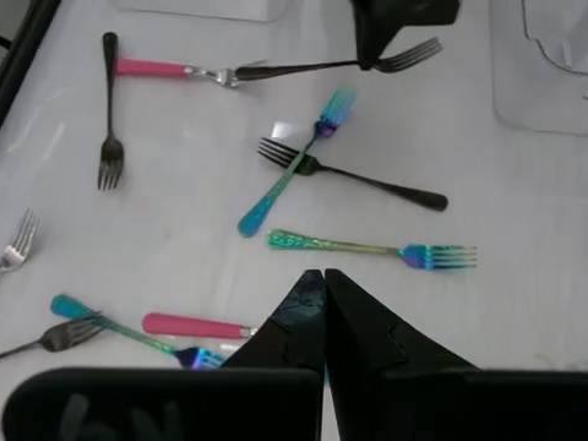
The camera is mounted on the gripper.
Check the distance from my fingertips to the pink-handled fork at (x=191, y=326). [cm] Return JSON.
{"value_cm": 29.7}

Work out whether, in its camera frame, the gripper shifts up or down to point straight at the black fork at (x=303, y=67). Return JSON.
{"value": "up"}

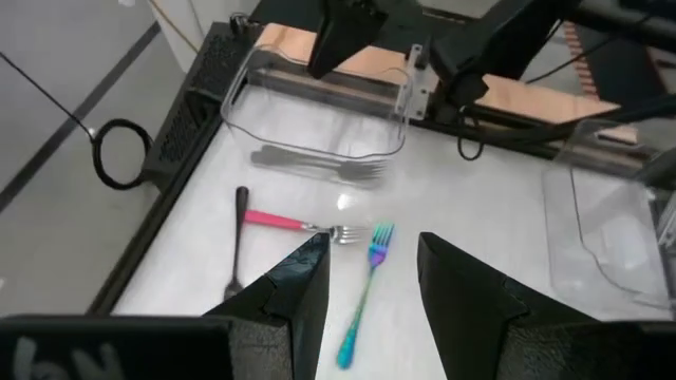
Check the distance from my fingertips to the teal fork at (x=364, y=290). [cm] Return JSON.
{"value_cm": 36.8}

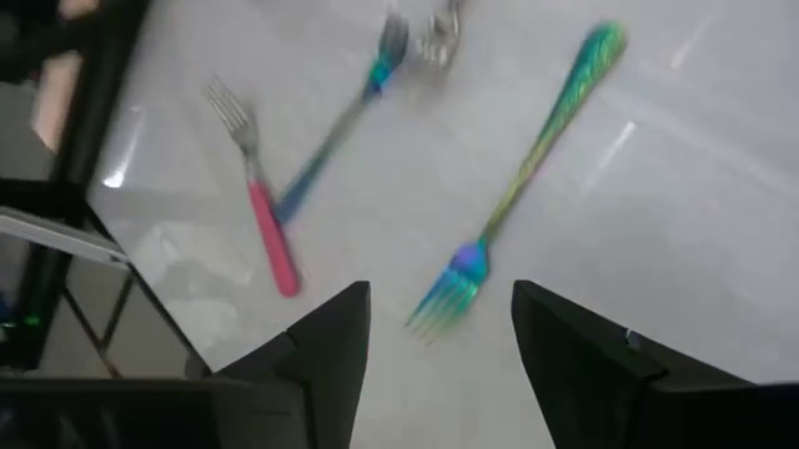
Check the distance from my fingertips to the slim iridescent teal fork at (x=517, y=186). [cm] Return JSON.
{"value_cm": 14.5}

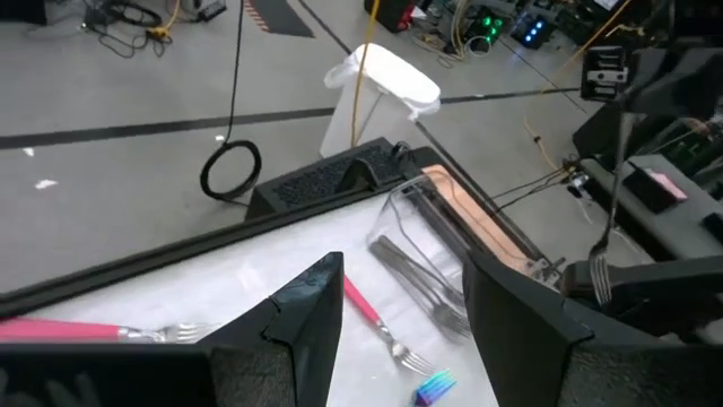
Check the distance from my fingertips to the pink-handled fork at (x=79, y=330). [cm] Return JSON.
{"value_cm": 39.6}

